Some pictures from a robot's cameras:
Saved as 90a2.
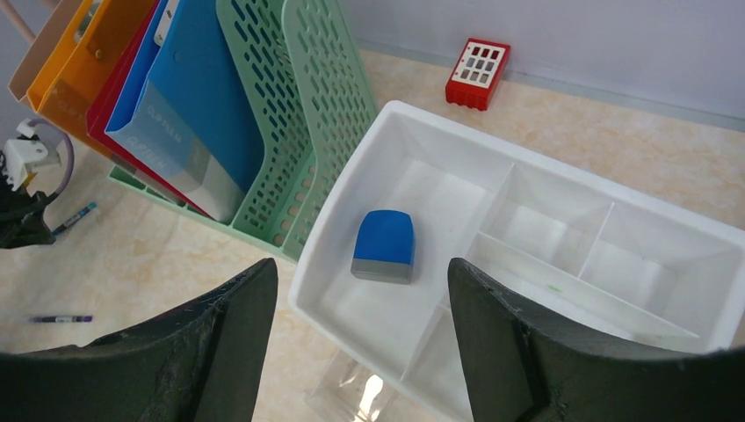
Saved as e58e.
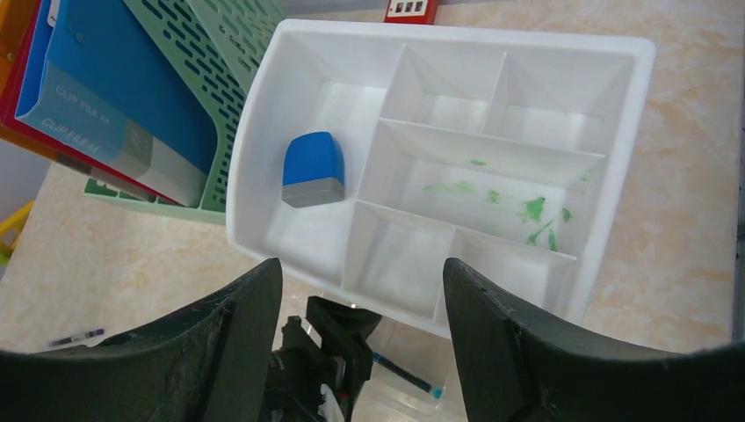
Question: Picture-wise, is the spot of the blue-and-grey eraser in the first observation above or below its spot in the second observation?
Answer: Below.

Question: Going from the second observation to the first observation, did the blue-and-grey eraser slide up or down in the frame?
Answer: Down.

